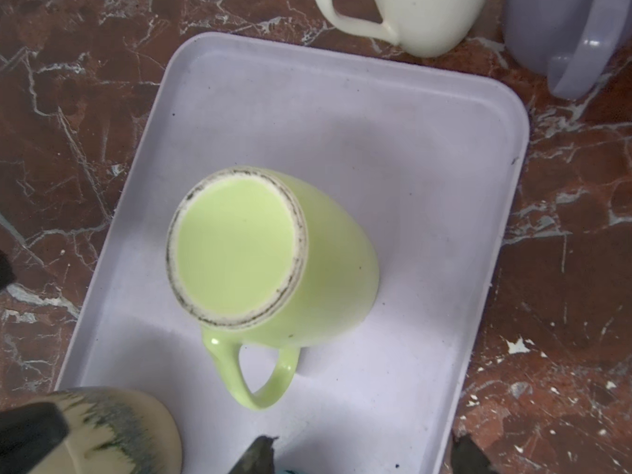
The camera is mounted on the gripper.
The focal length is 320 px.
Suppose a robot must pull the white mug at (428, 14), not push it, so it lines up with the image centre. Which side of the white mug at (428, 14) should the gripper hold, left or right?
Options: left | right
left
Seen from the camera, which direction should I sweep my arm to get from the green mug at (271, 259) over to the white mug at (428, 14): right or left?
Options: left | right
right
